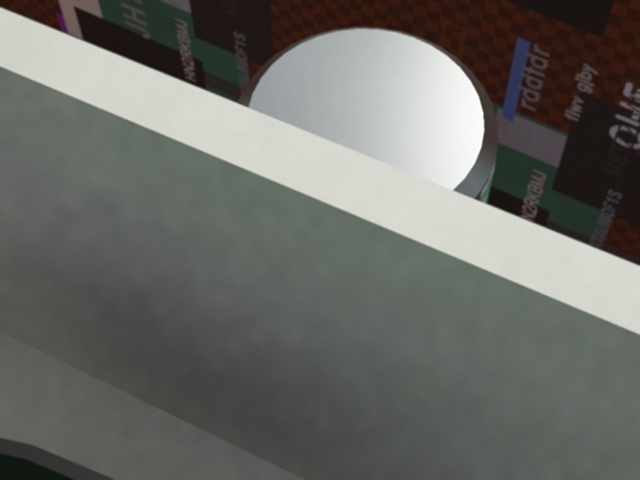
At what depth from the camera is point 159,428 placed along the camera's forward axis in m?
0.367

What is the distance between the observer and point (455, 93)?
28.4 centimetres

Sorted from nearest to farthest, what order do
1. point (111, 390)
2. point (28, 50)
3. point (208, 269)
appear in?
point (28, 50)
point (208, 269)
point (111, 390)

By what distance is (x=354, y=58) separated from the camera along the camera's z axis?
11.43 inches

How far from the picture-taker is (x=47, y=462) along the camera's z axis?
0.213m

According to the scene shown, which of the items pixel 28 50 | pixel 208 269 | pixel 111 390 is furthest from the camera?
pixel 111 390

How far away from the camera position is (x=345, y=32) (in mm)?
295

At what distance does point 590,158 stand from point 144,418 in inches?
19.92

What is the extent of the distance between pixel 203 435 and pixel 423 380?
12.9 cm

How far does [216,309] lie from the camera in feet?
0.915

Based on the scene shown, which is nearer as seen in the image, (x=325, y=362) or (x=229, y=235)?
(x=229, y=235)

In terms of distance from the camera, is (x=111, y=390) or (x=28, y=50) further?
(x=111, y=390)

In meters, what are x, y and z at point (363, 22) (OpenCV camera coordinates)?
(0.030, -0.152, 0.803)

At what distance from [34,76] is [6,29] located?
1.4 centimetres

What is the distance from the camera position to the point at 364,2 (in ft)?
2.576

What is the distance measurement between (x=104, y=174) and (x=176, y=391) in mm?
116

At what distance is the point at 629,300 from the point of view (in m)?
0.201

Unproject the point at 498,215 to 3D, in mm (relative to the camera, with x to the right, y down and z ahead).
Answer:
(33, -4, 210)

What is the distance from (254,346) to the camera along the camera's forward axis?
0.287 m

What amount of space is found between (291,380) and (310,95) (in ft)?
0.238

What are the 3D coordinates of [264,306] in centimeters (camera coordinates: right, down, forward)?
(-1.3, 1.5, 26.4)

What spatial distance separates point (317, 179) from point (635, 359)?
66 mm
